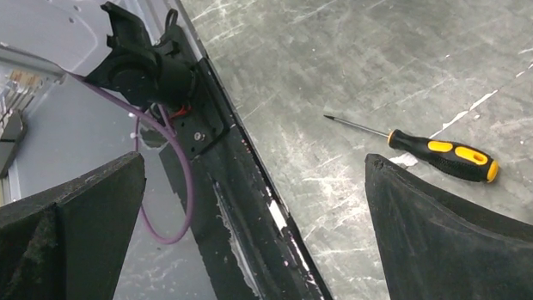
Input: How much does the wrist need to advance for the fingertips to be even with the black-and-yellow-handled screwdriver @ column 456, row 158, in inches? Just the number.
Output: 3.0
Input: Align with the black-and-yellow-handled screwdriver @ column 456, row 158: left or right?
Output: right
